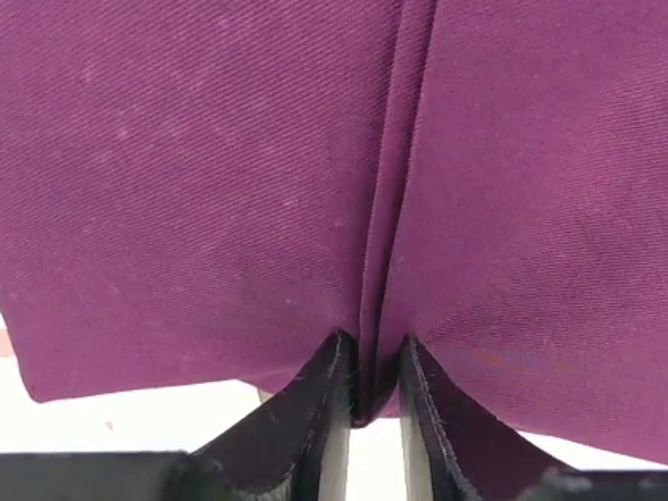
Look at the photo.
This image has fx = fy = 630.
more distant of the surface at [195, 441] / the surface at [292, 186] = surface at [195, 441]
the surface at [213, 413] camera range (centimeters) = 19
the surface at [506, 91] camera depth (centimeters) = 11
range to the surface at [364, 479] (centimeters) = 20
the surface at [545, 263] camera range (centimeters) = 13
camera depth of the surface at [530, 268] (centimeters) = 13
